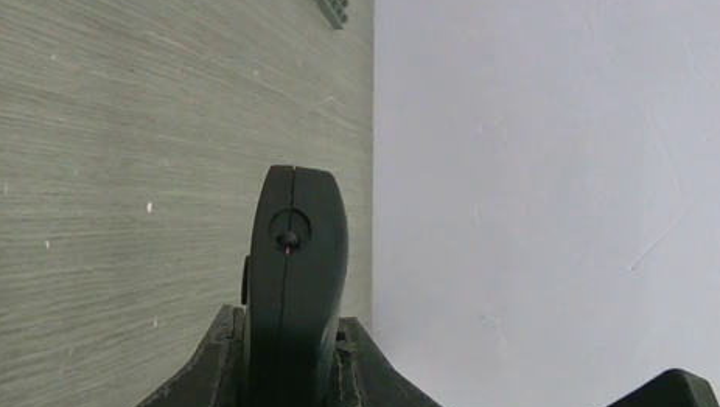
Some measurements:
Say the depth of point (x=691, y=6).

79.6 centimetres

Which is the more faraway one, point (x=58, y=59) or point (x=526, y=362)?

point (x=526, y=362)

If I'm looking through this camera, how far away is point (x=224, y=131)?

43.5 centimetres

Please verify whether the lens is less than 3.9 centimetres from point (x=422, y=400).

no

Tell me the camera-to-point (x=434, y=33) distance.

86.4 centimetres

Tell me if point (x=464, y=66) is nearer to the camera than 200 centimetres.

yes

